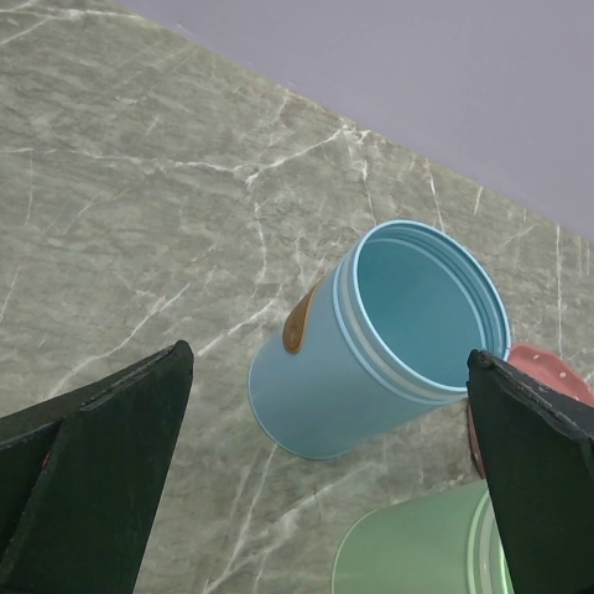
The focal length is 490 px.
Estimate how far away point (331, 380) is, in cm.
26.8
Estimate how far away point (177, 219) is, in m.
0.390
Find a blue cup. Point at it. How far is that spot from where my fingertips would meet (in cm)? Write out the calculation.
Where the fingertips would meet: pixel (327, 357), depth ≈ 14.9 cm
Blue cup: pixel (369, 353), depth ≈ 23.8 cm
Forward = object depth − fingertip depth = 23.8 − 14.9 = 8.9 cm
Right of the fingertips ≈ 1.7 cm
Down from the fingertips ≈ 0.8 cm
Total distance = √(forward² + right² + down²) = √(8.9² + 1.7² + 0.8²) = 9.1 cm
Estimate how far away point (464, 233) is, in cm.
58.1
